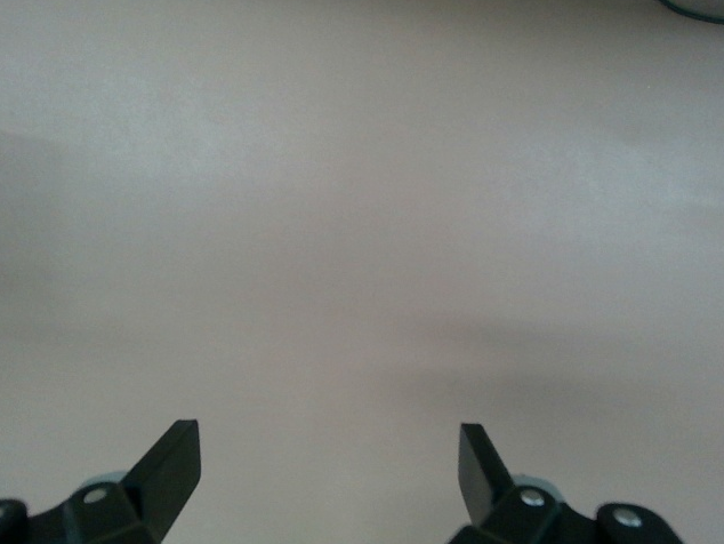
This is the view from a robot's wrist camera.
* **depth of point [243, 245]:** 55 centimetres
* **point [288, 102] distance from point [112, 134]:** 22 centimetres
* **Euclidean distance point [243, 245] to point [195, 224]:** 6 centimetres
* **point [81, 145] depth from viewpoint:** 53 centimetres
* **distance from camera to point [466, 517]:** 61 centimetres
* **point [81, 145] to point [466, 517] straight line:** 70 centimetres
* **point [112, 134] depth (from camera):** 53 centimetres
